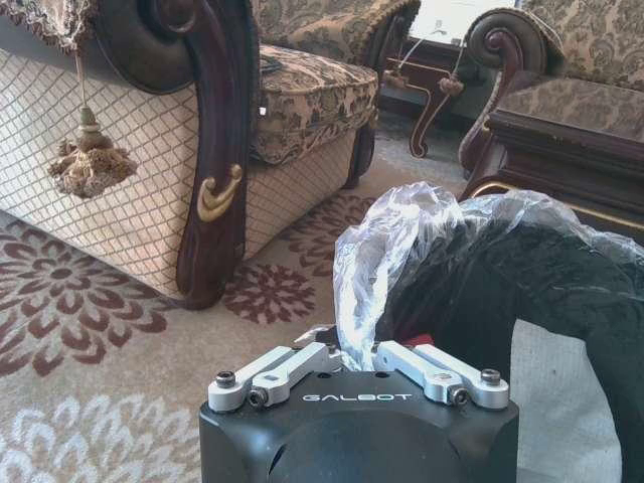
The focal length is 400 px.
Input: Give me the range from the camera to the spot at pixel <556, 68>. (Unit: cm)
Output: Depth: 155.2cm.
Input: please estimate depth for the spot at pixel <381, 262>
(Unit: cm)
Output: That's 18.9cm.
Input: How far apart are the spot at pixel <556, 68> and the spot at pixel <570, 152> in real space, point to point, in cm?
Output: About 134.3cm apart.
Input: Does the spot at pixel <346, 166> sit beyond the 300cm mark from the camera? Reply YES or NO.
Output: NO
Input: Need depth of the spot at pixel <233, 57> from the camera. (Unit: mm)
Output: Somewhere near 629mm.
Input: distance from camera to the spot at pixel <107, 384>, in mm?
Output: Close to 673mm.
